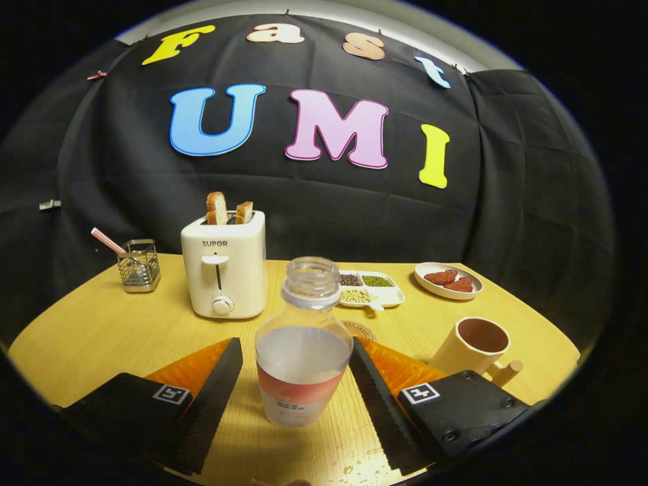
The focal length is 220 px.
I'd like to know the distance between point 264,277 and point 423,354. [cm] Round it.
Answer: 29
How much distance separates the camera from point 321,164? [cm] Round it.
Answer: 67
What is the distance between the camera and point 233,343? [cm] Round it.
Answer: 12
